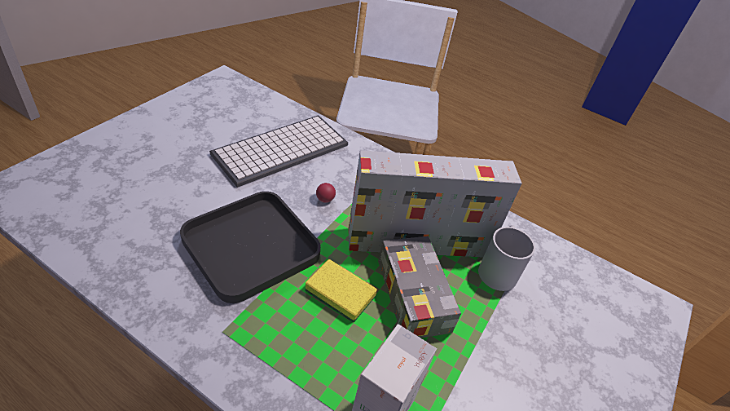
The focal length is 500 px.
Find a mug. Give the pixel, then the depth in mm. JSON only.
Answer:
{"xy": [503, 265], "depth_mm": 919}

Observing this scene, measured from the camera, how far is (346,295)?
88.3 cm

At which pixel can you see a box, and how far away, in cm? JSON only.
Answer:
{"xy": [418, 287], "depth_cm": 86.7}

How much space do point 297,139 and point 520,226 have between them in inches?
21.93

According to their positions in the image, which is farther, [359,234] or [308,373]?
[359,234]

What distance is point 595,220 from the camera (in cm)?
256.3

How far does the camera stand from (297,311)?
87.6cm

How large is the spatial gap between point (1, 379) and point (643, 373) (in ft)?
6.127

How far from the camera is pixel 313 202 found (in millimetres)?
1076

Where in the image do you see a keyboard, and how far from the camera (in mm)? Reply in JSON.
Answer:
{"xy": [277, 150], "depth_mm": 1159}

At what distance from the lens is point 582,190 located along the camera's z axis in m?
2.726

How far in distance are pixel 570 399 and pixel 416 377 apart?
0.347 meters

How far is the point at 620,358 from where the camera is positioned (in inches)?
35.14

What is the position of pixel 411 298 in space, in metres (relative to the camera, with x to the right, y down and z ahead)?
(0.078, 0.159, 0.848)

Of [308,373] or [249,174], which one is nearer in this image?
[308,373]

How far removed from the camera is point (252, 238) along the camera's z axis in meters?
0.977

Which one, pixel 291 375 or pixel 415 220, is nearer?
pixel 291 375

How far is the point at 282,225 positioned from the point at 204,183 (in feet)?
0.693

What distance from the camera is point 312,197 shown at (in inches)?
42.77

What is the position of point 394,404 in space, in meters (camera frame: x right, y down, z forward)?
(0.037, 0.249, 0.624)
